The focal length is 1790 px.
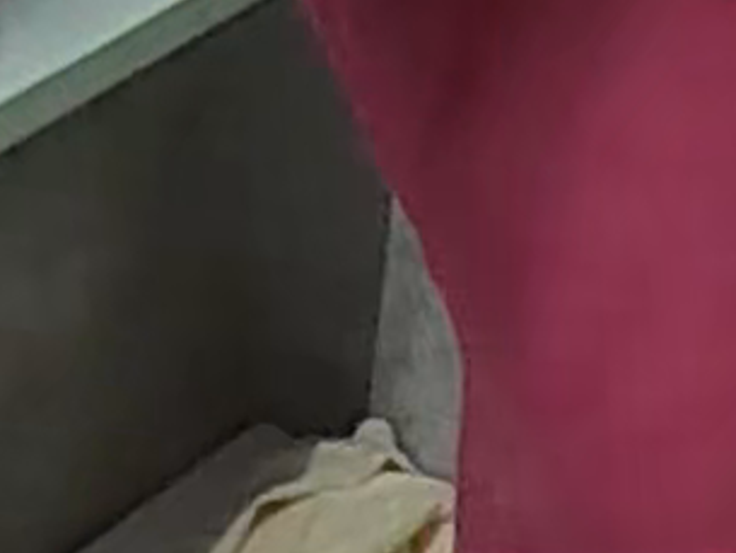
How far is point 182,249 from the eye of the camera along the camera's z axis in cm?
78.9

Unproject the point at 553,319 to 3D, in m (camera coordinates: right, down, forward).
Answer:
(0.039, 0.009, 0.378)

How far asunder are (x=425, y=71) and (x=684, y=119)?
51 mm

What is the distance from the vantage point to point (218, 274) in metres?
0.799

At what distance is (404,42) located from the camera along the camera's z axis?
0.354 m

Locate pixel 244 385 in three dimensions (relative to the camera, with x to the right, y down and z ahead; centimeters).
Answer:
(-5.6, 5.0, 81.1)

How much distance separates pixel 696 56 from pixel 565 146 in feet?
0.105

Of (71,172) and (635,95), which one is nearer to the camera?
(635,95)

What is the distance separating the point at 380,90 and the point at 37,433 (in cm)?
43.5

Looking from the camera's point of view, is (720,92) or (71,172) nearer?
(720,92)

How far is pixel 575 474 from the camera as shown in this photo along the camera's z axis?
1.310 ft

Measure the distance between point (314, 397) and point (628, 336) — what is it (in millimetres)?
460

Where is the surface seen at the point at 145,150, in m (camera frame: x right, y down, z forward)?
(-0.096, -0.054, 0.775)

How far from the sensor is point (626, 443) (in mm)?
383

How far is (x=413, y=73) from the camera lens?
1.172ft

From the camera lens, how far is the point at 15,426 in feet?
2.469

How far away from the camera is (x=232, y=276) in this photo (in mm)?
802

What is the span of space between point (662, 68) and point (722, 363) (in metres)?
0.063

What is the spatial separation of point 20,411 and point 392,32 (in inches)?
17.32

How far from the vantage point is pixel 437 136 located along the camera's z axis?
0.363 m
